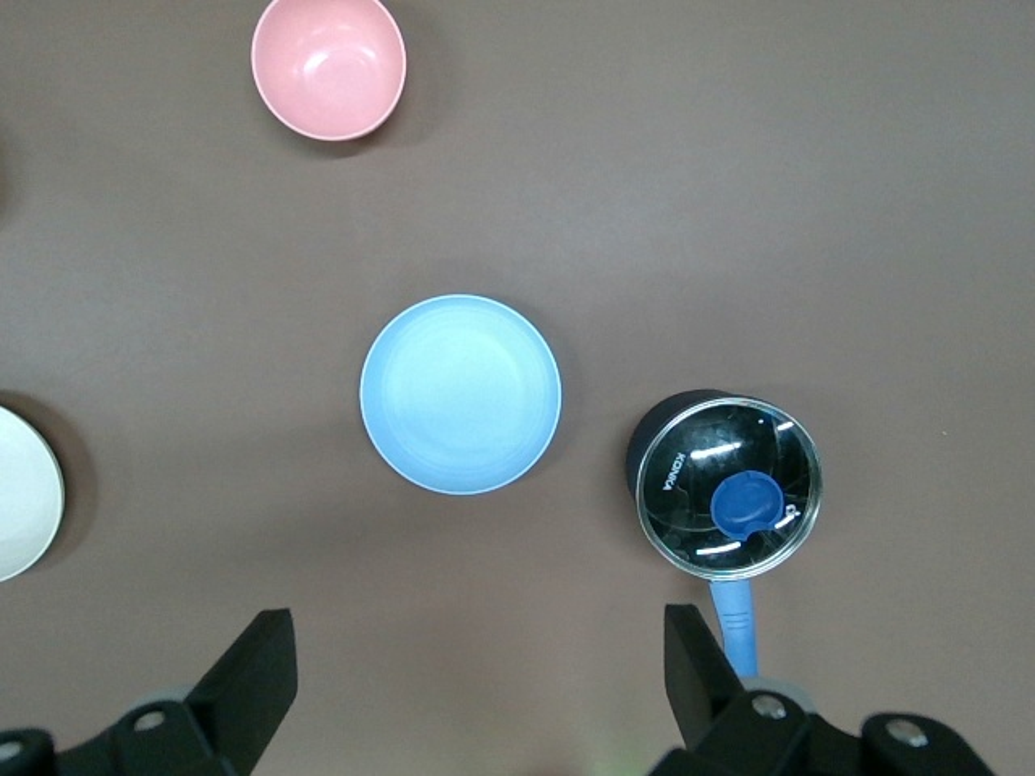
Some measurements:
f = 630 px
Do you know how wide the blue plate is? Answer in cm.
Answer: about 20.2 centimetres
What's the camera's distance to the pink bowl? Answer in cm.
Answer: about 58.9 centimetres
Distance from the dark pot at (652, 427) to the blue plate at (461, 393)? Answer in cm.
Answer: about 19.5 centimetres
